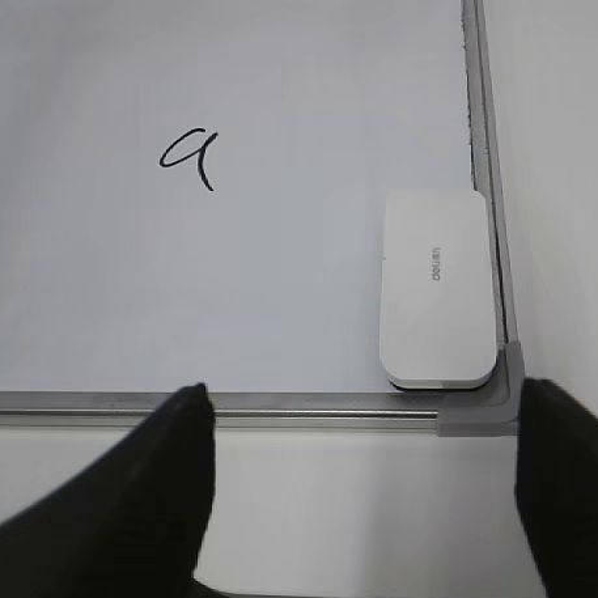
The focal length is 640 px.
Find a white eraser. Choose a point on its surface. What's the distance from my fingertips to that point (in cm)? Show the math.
Where the fingertips would meet: at (361, 424), depth ≈ 12.1 cm
White eraser: at (439, 301), depth ≈ 34.2 cm
Ahead = object depth − fingertip depth = 34.2 − 12.1 = 22.1 cm
Right of the fingertips ≈ 3.9 cm
Down from the fingertips ≈ -1.9 cm
Straight-line distance = √(ahead² + right² + down²) = √(22.1² + 3.9² + (-1.9)²) = 22.5 cm
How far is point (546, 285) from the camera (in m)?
0.380
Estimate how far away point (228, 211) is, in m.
0.435
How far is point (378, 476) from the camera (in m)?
0.327
